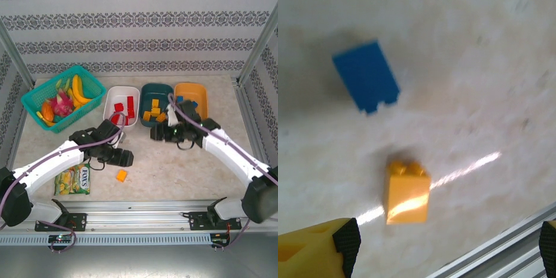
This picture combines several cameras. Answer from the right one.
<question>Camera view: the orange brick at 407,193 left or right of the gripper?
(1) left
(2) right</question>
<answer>(1)</answer>
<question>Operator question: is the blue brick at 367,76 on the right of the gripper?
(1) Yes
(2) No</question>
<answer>(2)</answer>
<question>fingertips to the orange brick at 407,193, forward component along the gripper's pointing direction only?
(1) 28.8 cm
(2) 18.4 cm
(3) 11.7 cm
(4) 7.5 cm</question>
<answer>(4)</answer>
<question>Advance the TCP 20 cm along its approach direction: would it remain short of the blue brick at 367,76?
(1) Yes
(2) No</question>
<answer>(2)</answer>
